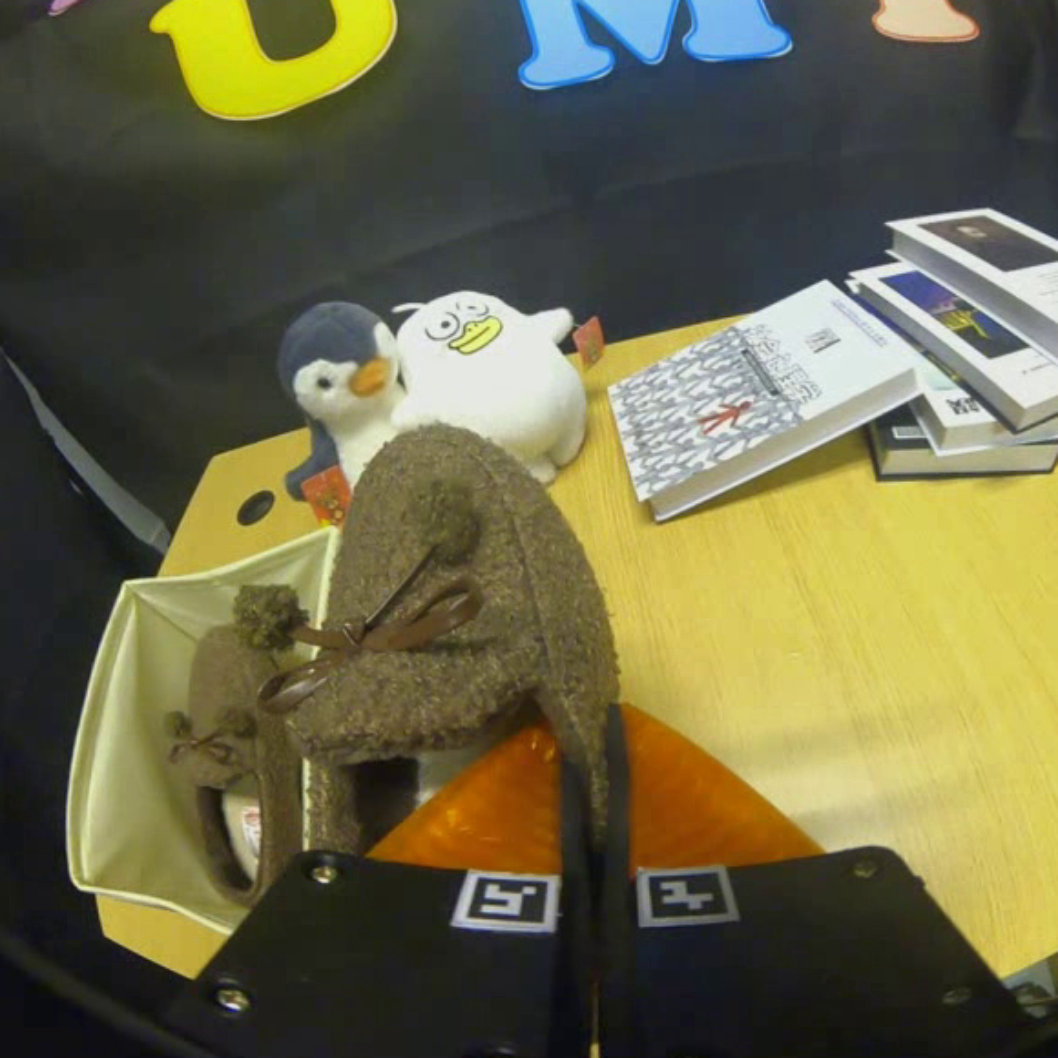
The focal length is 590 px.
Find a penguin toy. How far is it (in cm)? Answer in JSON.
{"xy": [338, 354], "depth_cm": 39.4}
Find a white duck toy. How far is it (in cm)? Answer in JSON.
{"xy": [484, 369], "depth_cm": 44.6}
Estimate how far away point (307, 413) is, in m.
0.417
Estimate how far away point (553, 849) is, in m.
0.081
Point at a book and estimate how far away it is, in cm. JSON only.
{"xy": [745, 400], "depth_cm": 45.6}
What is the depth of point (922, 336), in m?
0.427
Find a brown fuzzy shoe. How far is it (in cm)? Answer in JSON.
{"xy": [509, 643], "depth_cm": 13.7}
